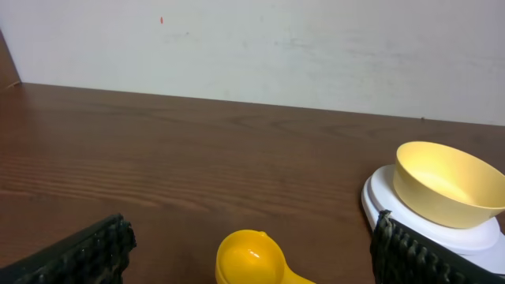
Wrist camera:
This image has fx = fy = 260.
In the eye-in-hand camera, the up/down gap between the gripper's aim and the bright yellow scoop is 5.7 inches down.
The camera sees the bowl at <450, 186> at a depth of 12.8 inches.
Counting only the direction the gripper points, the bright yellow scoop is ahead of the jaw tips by 4.0 inches.
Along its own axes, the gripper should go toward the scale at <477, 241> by 9.3 inches right and 5.5 inches down.
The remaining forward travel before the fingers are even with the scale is 4.9 inches.
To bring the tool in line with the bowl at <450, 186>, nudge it right.
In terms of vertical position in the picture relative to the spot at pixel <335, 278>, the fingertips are further up.
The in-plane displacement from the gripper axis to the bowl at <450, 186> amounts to 9.9 inches right and 4.8 inches down.
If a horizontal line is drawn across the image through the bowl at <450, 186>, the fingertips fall below it.
